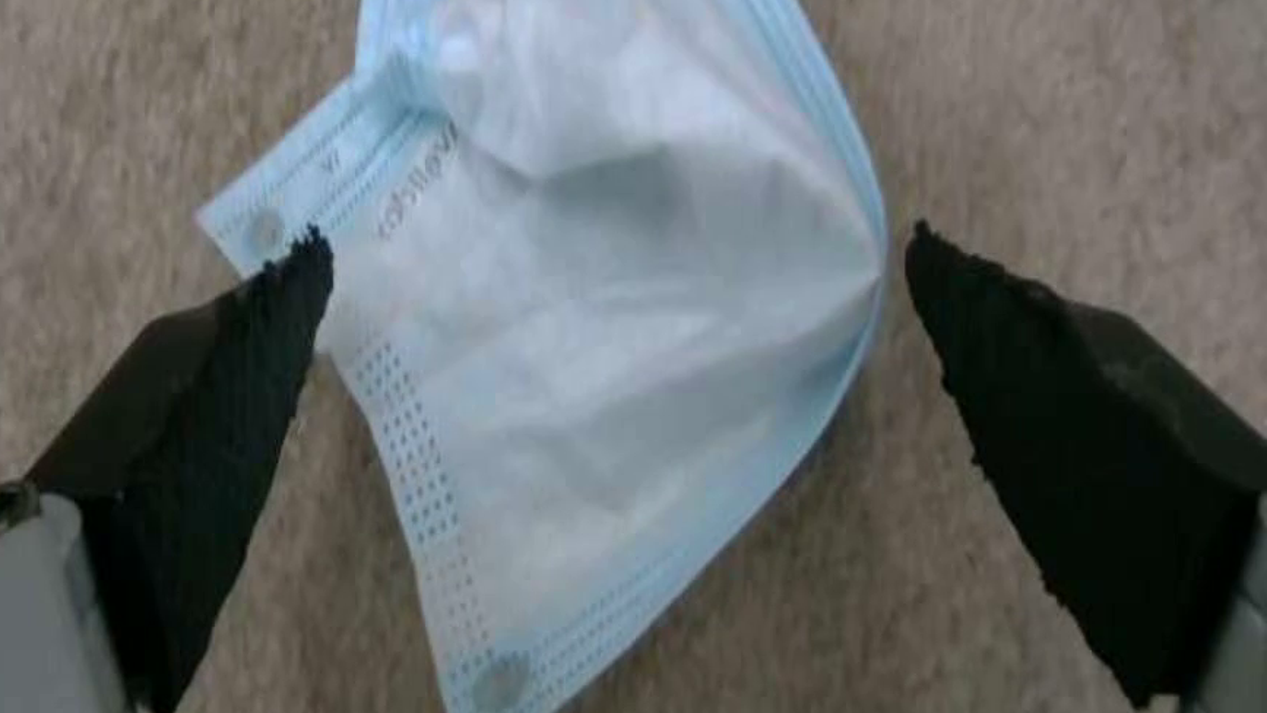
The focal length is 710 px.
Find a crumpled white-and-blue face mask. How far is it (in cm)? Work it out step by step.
Pixel: (596, 295)
Endpoints: (335, 365), (848, 107)
Apparent size = √((848 − 335)² + (365 − 107)²) = 574 px
Actual size ≈ 10.5 cm
Distance from the camera = focal length × actual size ÷ apparent size = 710 × 10.5 ÷ 574 = 13.0 cm
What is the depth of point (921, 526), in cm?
12.9
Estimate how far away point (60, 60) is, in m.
0.16
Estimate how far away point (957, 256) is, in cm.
11.4
